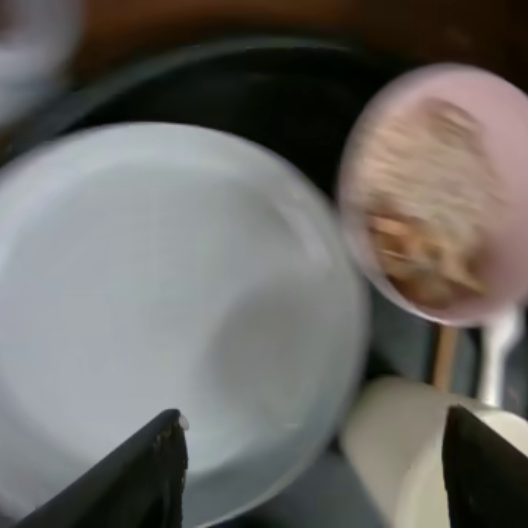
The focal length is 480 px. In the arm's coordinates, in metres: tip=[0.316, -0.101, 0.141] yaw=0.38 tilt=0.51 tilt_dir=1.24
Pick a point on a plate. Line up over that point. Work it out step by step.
Plate: pixel (138, 285)
Where the gripper would land: (211, 311)
Gap right in the picture: about -0.033 m
Gap up in the picture: about 0.014 m
Picture right, in the arm's axes = (cos(yaw), sin(yaw)) = (cos(0.38), sin(0.38)) = (0.929, 0.371)
Picture up, in the arm's axes = (-sin(yaw), cos(yaw)) = (-0.371, 0.929)
Move = gap right * picture right + gap up * picture up = -0.033 * (0.929, 0.371) + 0.014 * (-0.371, 0.929) = (-0.036, 0.001) m
Goal = tip + move = (0.316, -0.101) + (-0.036, 0.001) = (0.280, -0.100) m
Distance to move = sqrt((-0.036)^2 + 0.001^2) = 0.036 m
Already lined up (within 0.02 m)? 0.036 >= 0.02, so no
